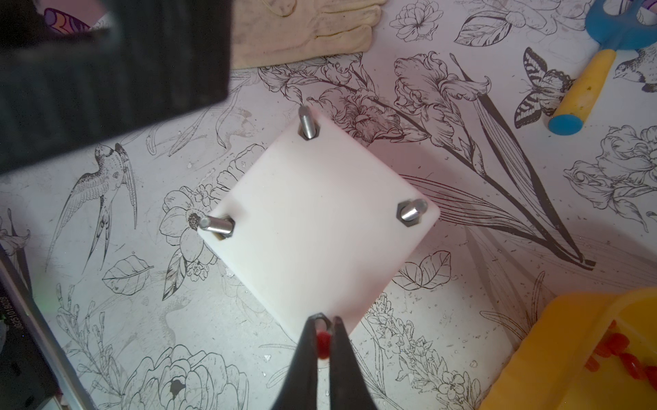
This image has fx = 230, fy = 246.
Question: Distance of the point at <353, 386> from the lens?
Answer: 6.2 centimetres or so.

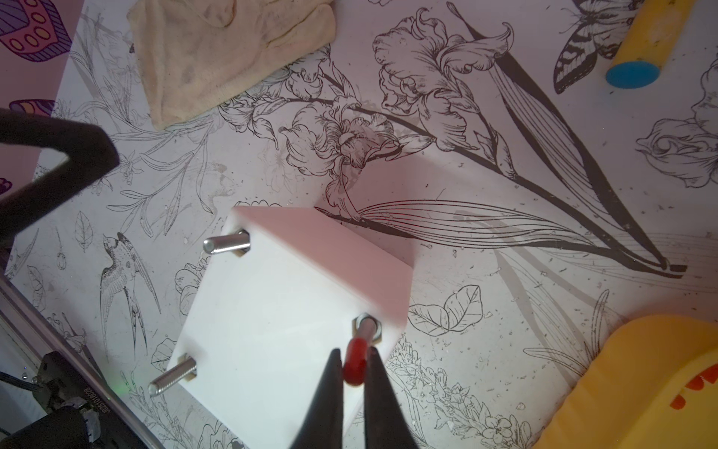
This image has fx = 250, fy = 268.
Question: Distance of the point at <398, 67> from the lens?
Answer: 21.9 centimetres or so.

